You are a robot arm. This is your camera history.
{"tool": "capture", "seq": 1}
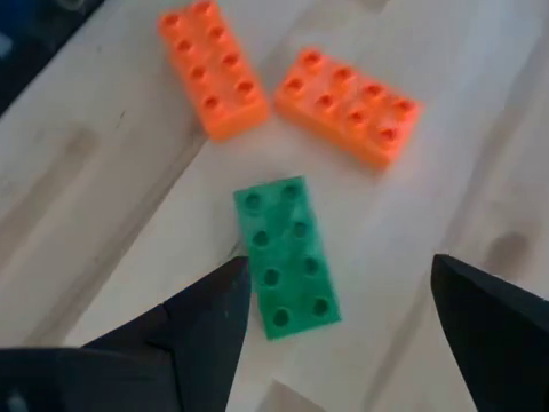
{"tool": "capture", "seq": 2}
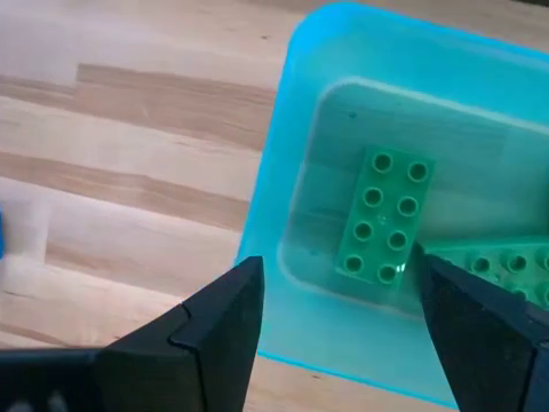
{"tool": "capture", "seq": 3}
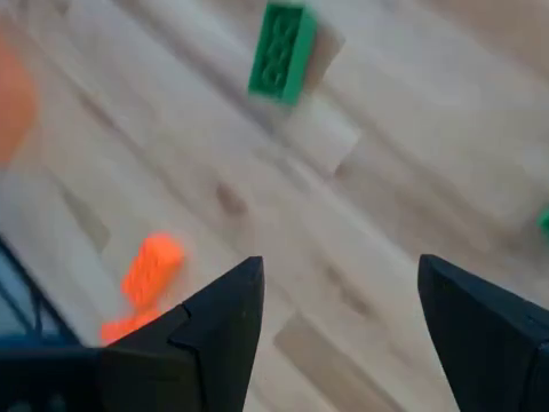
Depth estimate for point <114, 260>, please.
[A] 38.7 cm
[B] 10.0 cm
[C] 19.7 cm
[A]
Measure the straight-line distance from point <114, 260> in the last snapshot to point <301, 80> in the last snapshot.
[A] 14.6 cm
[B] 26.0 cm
[B]
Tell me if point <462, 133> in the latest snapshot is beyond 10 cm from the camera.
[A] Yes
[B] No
[A]
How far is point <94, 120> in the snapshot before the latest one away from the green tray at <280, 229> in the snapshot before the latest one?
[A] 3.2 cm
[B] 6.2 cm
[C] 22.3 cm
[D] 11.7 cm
[D]
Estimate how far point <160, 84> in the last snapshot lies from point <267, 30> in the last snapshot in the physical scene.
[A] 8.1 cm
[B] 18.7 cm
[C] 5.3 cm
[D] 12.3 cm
[D]
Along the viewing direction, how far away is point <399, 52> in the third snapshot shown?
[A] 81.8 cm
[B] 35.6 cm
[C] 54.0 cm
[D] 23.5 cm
[D]
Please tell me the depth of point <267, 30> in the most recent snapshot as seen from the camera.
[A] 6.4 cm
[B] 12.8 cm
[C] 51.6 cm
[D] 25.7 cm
[D]
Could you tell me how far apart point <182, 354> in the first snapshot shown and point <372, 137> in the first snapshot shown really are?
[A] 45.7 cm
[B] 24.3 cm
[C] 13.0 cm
[C]
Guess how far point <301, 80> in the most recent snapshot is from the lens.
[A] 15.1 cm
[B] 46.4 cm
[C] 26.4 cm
[C]
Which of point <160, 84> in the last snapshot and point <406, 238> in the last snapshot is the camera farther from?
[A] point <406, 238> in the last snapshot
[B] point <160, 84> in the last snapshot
[B]
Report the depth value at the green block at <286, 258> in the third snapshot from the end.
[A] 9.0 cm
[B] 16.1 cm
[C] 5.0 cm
[B]
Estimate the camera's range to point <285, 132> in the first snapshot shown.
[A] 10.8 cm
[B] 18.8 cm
[B]
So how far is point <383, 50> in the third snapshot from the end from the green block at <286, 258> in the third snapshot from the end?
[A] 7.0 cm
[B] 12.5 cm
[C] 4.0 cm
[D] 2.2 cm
[B]
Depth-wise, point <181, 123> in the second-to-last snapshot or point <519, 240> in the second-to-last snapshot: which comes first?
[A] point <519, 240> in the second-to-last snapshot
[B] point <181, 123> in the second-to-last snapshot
[A]
